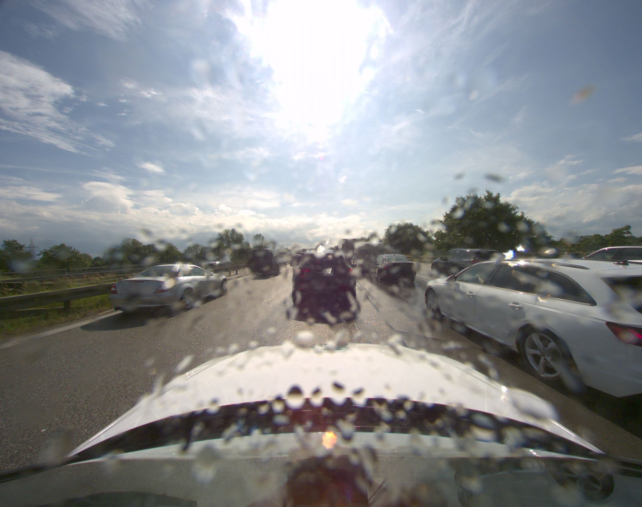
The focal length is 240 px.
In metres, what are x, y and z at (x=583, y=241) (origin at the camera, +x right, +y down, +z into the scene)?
(24.64, -0.98, 22.94)

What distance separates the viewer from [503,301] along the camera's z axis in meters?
3.39

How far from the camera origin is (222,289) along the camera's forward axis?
9.12m

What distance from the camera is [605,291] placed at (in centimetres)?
237

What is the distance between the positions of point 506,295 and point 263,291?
28.2ft

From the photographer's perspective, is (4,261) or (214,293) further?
(4,261)

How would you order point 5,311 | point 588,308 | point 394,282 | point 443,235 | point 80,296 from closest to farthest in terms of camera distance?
point 588,308
point 5,311
point 80,296
point 394,282
point 443,235

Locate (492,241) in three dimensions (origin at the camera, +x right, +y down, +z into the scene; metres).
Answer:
(21.14, -1.27, 30.51)

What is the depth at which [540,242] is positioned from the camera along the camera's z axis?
2995 cm

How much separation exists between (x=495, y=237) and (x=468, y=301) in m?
28.8

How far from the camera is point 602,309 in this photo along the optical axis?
2318 millimetres

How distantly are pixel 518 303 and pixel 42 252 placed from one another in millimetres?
80914

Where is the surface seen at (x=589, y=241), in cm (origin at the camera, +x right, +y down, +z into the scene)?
(2503, -99, 2274)

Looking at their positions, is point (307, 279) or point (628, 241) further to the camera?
point (628, 241)

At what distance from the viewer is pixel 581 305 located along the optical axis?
2.51m

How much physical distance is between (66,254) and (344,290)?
3048 inches

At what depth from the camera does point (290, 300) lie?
7.99 m

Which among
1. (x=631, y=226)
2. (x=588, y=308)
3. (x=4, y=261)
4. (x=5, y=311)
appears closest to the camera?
(x=588, y=308)

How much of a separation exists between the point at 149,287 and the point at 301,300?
3.82 meters

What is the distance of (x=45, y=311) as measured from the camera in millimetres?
5824

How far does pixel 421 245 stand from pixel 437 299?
4704 centimetres

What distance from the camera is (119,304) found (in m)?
5.81

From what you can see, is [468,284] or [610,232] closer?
[468,284]
